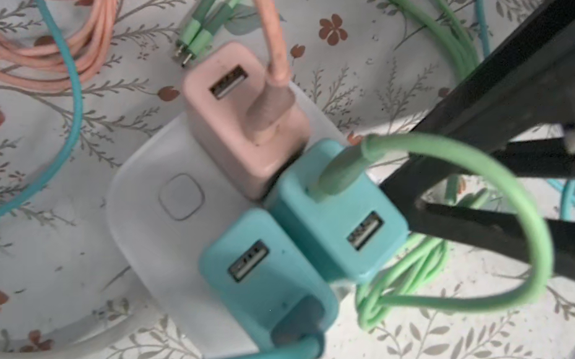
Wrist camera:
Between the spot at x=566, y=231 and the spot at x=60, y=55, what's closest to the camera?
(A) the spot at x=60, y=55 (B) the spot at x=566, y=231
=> B
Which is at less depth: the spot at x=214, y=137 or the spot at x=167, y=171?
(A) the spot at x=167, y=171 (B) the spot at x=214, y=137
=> B
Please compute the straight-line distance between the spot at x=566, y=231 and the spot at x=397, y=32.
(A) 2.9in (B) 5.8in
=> B
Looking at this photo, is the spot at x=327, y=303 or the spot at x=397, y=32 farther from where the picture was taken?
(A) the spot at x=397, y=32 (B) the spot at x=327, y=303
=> A
